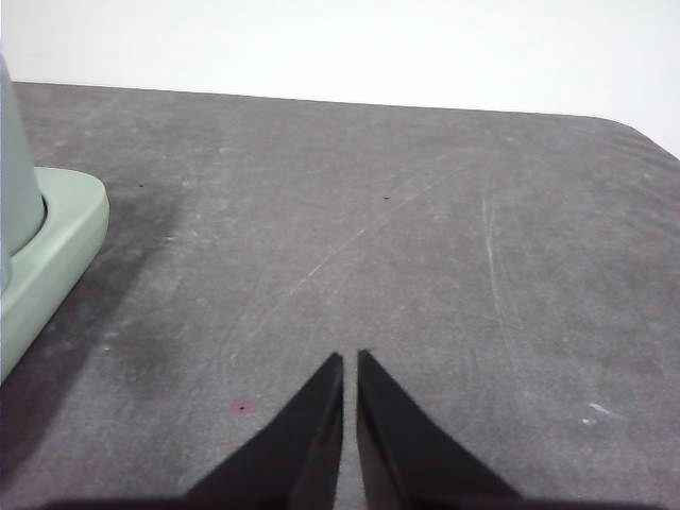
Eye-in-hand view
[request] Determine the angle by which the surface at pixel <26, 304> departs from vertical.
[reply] 3 deg
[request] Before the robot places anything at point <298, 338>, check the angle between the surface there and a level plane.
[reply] 0 deg
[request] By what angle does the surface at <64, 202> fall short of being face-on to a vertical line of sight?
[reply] 3 deg
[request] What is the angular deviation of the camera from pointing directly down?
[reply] 55 deg
